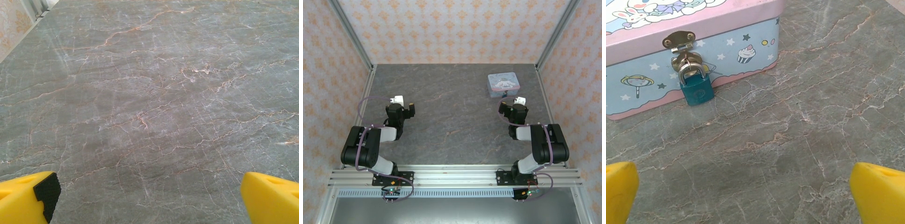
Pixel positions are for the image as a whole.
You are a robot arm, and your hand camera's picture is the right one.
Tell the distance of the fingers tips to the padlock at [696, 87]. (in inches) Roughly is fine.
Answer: 4 inches
